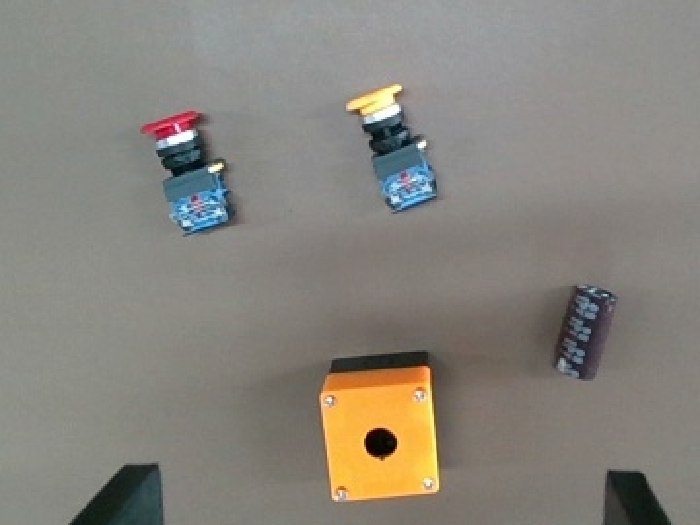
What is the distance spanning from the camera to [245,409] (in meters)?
0.57

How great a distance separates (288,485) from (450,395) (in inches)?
5.53

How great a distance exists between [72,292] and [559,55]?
1.247 feet

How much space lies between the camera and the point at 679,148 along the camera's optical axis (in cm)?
49.8

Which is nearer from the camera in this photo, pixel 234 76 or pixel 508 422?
pixel 234 76

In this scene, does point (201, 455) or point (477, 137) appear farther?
point (201, 455)

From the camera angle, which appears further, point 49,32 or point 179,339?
point 179,339

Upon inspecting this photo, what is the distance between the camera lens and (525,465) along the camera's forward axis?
1.857ft

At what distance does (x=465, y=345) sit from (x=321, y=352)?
0.10m

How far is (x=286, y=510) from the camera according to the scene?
1.941 ft

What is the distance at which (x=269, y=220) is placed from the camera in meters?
0.54

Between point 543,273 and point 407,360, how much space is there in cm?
11.6

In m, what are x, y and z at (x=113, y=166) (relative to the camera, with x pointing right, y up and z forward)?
(-0.161, 0.067, 0.538)

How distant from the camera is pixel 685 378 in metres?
0.54

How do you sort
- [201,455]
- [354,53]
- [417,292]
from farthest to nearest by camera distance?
[201,455] → [417,292] → [354,53]

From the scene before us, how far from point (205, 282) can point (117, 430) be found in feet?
0.44

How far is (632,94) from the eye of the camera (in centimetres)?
49.2

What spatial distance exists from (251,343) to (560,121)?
271mm

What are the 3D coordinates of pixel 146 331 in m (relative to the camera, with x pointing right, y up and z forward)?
(-0.144, -0.049, 0.566)

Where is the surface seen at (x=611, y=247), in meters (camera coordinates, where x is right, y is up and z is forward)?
(0.186, 0.010, 0.519)

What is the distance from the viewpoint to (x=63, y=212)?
55.0 centimetres

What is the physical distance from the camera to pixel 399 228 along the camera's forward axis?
1.739 feet

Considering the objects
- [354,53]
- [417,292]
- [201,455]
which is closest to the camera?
[354,53]
